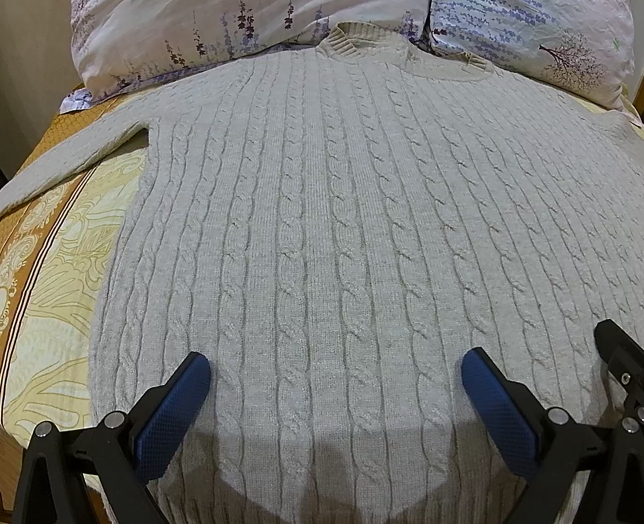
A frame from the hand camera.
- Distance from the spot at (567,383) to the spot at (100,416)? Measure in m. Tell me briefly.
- 0.203 meters or so.
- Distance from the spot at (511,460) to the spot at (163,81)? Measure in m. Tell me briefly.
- 0.499 meters or so.
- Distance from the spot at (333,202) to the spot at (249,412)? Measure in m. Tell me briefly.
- 0.106 meters or so.
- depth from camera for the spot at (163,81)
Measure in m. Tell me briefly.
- Close to 0.330 meters.
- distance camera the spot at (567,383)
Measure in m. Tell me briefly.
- Close to 0.091 meters.
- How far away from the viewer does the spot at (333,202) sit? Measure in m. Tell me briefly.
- Maybe 0.152 meters.
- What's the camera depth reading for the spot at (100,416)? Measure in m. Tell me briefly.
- About 0.091 meters from the camera.
